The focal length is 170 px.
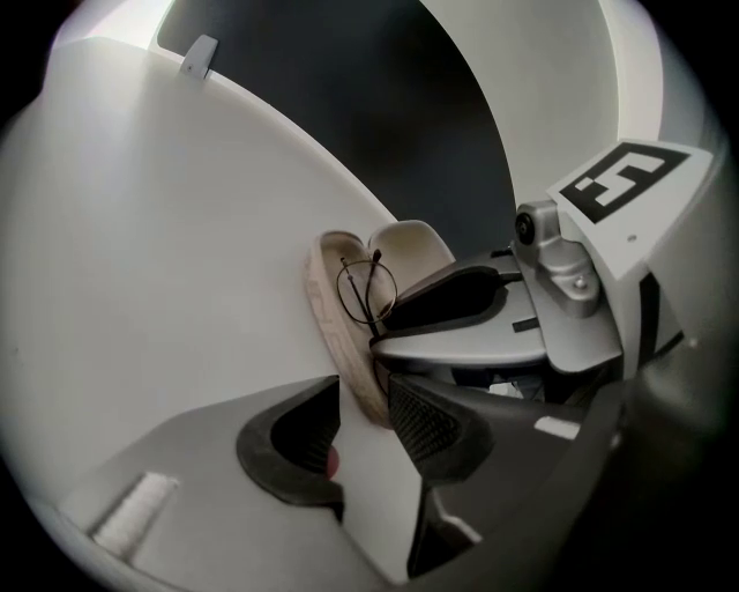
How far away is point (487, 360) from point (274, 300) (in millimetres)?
117

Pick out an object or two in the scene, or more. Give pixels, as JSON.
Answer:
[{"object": "case", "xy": [328, 288]}]

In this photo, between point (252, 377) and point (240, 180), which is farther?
point (240, 180)

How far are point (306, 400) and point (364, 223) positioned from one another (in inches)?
8.91

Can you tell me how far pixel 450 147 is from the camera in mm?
206

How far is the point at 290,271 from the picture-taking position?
4.47 inches

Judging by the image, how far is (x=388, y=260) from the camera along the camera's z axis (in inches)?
6.57

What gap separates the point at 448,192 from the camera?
0.899 feet

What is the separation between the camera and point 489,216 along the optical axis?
0.314m

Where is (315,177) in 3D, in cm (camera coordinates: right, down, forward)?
(-6.4, -14.4, 18.8)

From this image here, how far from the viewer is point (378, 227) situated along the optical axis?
0.276 meters

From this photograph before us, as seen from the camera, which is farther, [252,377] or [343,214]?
[343,214]

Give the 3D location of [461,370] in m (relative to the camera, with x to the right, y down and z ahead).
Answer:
(0.050, 0.041, 0.083)

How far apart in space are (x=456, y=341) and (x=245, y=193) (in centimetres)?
16.8

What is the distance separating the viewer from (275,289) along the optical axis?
0.326ft

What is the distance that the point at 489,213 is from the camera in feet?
1.007

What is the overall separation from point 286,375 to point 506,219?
472 mm

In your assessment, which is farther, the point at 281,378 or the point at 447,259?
the point at 447,259
